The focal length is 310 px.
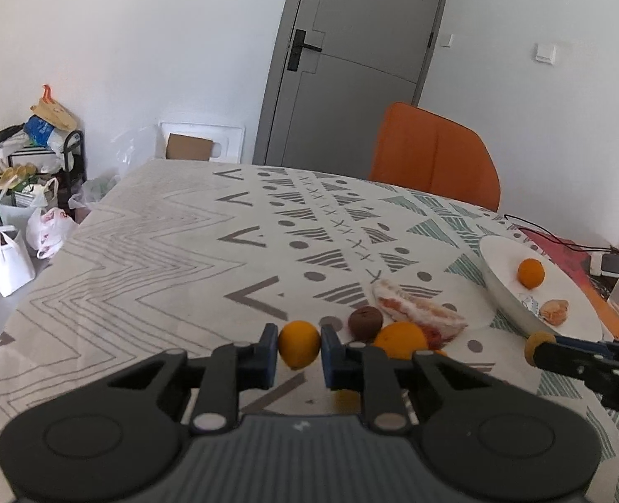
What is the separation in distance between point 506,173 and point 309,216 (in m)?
1.108

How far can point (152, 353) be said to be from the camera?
0.158 metres

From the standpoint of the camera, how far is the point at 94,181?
1.221 m

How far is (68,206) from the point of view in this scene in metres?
1.251

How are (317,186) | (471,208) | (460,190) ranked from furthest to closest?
1. (460,190)
2. (471,208)
3. (317,186)

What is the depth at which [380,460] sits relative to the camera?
0.154 feet

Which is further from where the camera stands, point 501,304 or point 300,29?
point 300,29

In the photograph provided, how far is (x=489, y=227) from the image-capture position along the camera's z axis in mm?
500

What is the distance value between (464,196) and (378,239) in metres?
0.665

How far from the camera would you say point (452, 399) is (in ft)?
0.209

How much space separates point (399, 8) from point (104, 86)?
1.661m

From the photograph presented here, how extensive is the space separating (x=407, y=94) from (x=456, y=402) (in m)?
1.899

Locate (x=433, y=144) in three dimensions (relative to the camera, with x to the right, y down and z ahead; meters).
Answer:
(0.364, -0.314, 0.813)

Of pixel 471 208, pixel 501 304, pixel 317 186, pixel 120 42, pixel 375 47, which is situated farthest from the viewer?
pixel 375 47

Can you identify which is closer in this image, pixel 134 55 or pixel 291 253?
pixel 291 253

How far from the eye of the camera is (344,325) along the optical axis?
221 millimetres

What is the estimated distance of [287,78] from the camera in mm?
1428

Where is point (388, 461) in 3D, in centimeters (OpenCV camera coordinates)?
(1.5, 3.9, 4.6)

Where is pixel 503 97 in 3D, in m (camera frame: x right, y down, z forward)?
(0.846, -0.671, 1.023)

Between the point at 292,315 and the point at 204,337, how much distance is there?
6.6cm

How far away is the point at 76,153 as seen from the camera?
126.6 cm

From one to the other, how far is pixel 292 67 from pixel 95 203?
119.8 centimetres

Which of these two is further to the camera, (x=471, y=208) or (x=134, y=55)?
(x=134, y=55)
